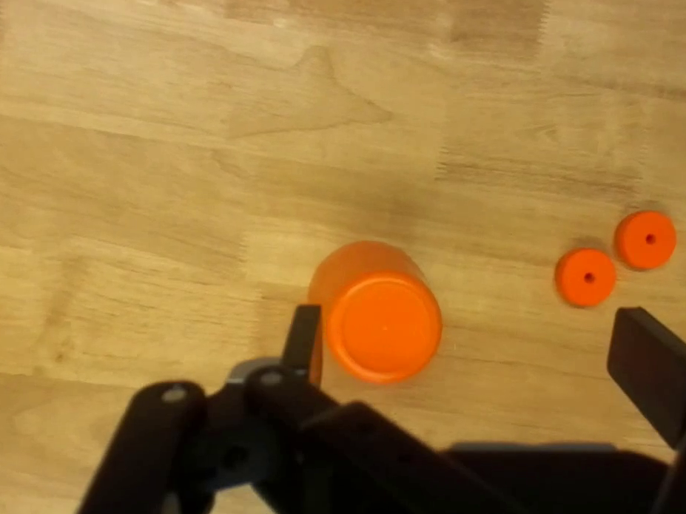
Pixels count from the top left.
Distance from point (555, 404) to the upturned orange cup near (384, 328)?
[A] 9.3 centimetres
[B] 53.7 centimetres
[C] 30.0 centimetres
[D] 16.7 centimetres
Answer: [D] 16.7 centimetres
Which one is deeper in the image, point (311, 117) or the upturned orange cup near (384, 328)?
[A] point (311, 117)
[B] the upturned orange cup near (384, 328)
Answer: [A] point (311, 117)
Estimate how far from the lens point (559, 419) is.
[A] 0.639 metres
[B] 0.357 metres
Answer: [B] 0.357 metres
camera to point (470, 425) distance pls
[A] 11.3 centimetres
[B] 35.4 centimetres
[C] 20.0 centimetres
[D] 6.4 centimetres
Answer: [B] 35.4 centimetres
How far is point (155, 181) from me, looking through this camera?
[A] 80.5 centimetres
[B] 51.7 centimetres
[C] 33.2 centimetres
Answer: [C] 33.2 centimetres
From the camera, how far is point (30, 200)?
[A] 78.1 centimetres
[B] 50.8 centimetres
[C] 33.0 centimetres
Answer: [C] 33.0 centimetres
